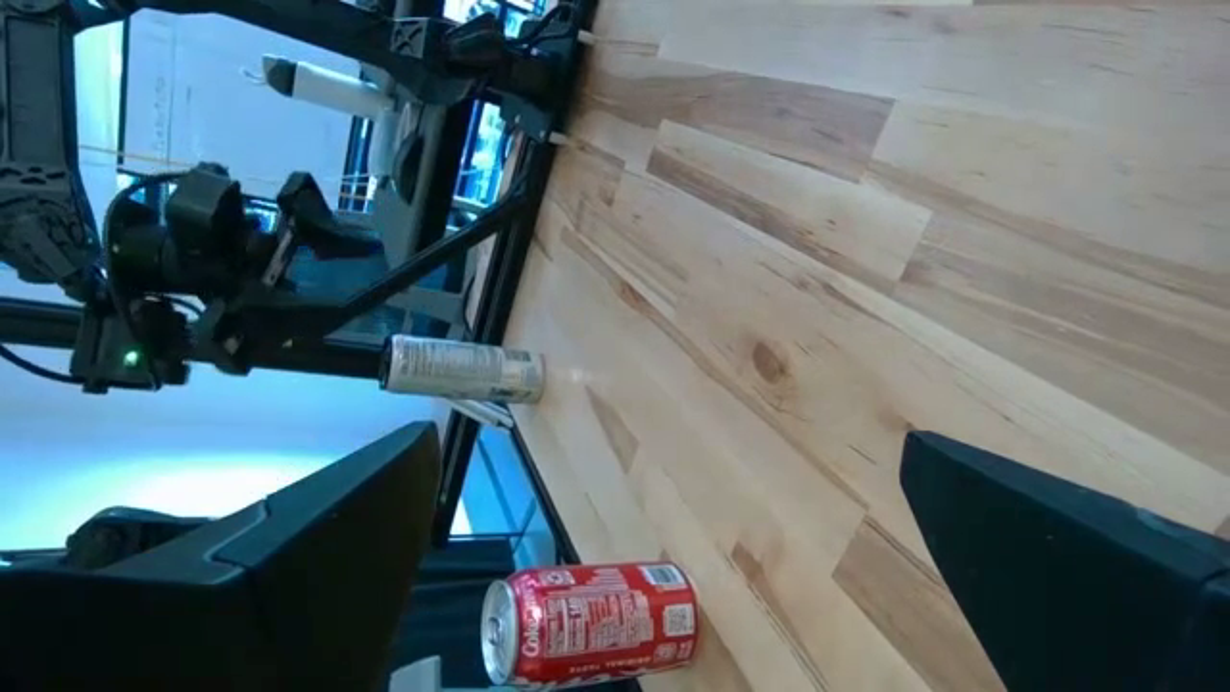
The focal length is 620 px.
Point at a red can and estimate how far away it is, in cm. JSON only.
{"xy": [590, 623], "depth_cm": 34.8}
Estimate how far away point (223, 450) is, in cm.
301.2
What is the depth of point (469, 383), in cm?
63.7
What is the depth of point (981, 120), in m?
0.268
